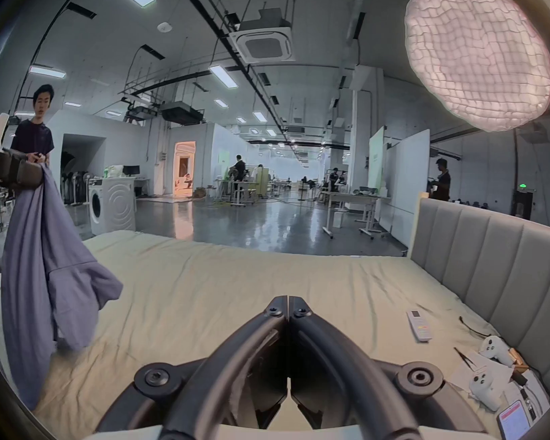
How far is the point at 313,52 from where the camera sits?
4.169 m

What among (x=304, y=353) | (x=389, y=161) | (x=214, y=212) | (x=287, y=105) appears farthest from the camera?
(x=287, y=105)

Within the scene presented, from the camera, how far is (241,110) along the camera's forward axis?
22.647ft

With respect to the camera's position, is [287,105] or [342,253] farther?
[287,105]

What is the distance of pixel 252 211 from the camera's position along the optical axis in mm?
4983

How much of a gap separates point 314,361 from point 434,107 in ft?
28.638

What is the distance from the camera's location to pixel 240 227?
11.418ft

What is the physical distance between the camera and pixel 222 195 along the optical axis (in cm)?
662.5

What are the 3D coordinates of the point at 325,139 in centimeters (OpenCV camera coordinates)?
(194.3, -318.9, 694.8)

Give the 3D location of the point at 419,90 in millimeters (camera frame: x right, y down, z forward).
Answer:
(5066, -4671, 4447)

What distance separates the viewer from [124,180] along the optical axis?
2163 millimetres

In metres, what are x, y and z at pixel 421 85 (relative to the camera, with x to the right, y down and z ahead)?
(4.995, -4.726, 4.199)

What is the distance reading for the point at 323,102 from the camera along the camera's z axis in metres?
6.546

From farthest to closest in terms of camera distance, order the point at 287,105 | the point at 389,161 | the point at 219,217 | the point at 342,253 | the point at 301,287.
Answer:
the point at 287,105 → the point at 219,217 → the point at 389,161 → the point at 342,253 → the point at 301,287

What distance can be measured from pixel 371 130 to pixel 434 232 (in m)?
5.573

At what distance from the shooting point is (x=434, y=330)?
360mm

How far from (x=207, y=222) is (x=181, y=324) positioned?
347.4 centimetres

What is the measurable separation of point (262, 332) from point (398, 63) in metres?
6.868

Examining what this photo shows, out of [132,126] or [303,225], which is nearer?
[303,225]

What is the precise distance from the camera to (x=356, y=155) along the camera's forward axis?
5.219 meters

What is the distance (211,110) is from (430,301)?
8.460 m

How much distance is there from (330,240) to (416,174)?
1.686m
